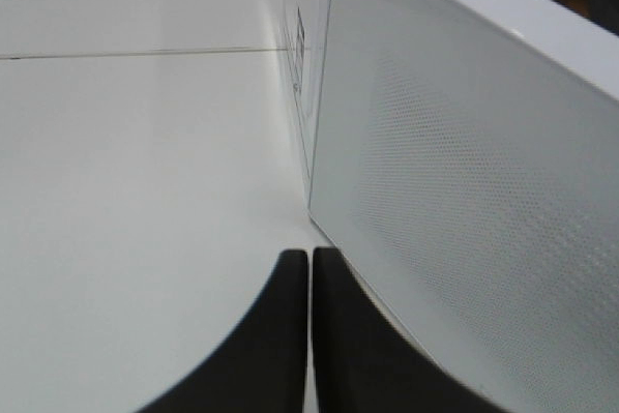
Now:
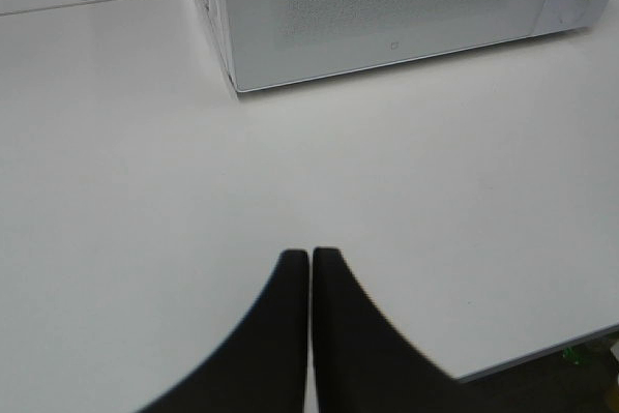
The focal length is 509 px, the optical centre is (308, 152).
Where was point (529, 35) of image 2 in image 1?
out of view
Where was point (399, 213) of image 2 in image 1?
out of view
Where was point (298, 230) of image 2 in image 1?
out of view
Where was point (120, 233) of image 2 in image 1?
out of view
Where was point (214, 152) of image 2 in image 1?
hidden
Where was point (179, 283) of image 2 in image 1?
out of view
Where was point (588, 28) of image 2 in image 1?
out of view
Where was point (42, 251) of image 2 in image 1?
out of view
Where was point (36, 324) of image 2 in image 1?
out of view
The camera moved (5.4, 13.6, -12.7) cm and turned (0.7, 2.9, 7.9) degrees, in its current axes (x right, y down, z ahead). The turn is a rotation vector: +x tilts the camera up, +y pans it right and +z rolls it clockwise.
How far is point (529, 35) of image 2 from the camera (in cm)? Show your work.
Same point in image 1: out of view, so can't triangulate
Depth ≈ 57.8 cm
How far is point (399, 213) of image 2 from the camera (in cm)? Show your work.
Same point in image 1: out of view, so can't triangulate
Depth ≈ 42.3 cm
